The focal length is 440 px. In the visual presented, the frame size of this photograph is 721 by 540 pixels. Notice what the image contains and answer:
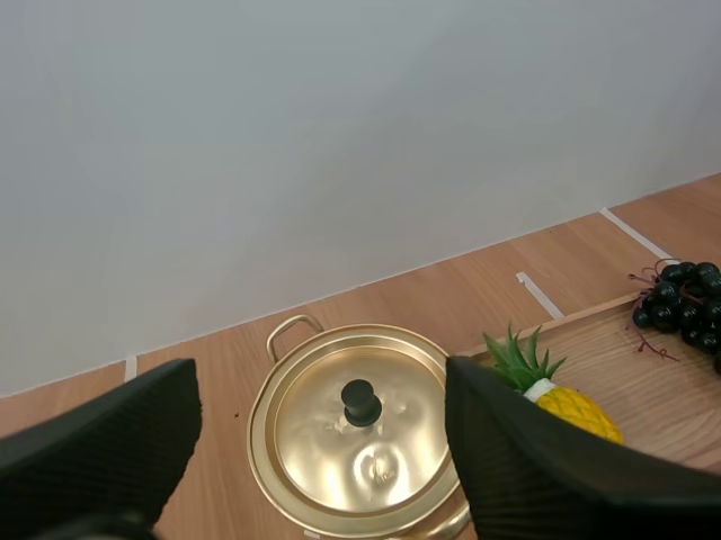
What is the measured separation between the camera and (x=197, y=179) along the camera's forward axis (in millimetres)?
400

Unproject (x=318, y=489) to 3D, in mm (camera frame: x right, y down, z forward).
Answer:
(-29, 138, 266)

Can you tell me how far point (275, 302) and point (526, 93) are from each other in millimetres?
353

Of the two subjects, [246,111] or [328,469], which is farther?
[246,111]

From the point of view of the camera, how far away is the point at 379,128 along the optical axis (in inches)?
16.39

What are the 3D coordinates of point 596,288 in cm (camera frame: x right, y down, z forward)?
(25.2, 2.8, 47.8)

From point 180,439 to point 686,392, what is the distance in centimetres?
42.6

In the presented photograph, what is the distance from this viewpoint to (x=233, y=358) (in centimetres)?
42.7

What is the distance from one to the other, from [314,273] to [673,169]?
0.489 metres

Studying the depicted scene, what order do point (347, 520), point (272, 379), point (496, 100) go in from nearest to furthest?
point (347, 520) < point (272, 379) < point (496, 100)

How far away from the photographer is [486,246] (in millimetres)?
538

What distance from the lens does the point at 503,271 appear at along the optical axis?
0.503 meters

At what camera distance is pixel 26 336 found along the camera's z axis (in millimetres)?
450

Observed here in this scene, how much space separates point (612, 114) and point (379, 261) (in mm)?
309

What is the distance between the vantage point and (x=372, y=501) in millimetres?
258

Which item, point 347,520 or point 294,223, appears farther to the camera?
point 294,223

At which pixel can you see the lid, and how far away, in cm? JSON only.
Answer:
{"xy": [372, 450], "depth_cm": 28.5}

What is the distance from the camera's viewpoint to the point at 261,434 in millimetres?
295
